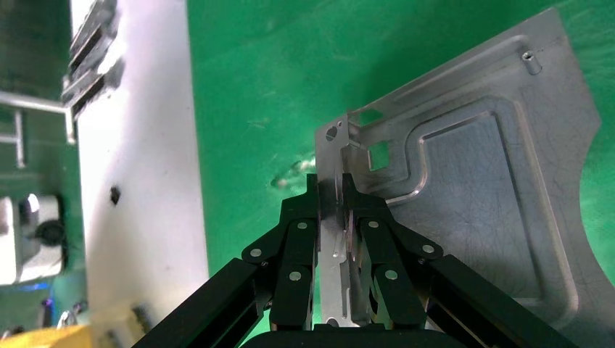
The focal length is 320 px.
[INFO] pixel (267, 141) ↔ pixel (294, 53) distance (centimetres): 7
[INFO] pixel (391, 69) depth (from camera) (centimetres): 19
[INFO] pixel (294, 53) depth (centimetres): 23
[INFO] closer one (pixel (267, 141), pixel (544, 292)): pixel (544, 292)
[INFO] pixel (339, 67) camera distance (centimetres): 21
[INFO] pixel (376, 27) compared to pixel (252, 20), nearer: pixel (376, 27)
